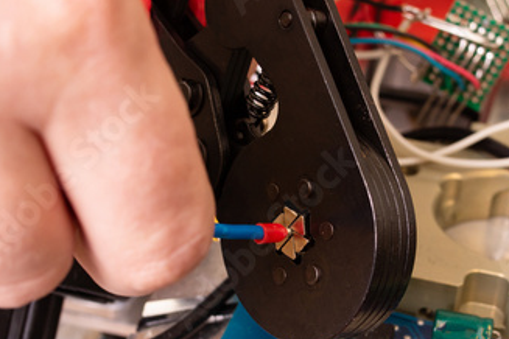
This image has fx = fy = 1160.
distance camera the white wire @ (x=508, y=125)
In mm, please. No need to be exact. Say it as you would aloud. four hundred fifty-eight millimetres
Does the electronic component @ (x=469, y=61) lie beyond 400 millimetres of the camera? yes
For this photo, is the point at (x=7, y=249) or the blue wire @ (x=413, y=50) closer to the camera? the point at (x=7, y=249)
